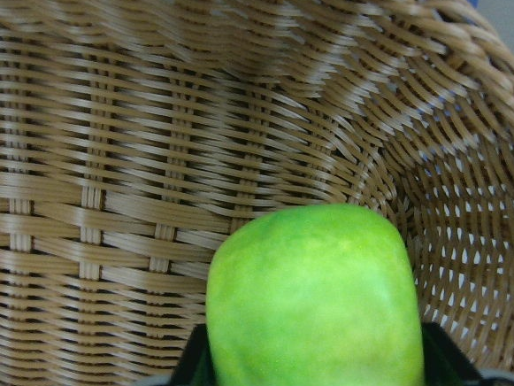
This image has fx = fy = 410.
In the camera's picture, would you move the gripper up or down to point at the green apple at 313,322?
Answer:
Up
How far does the green apple at 313,322 sit to either side of the jaws? In inches, please.
Answer:
0.1 inches left
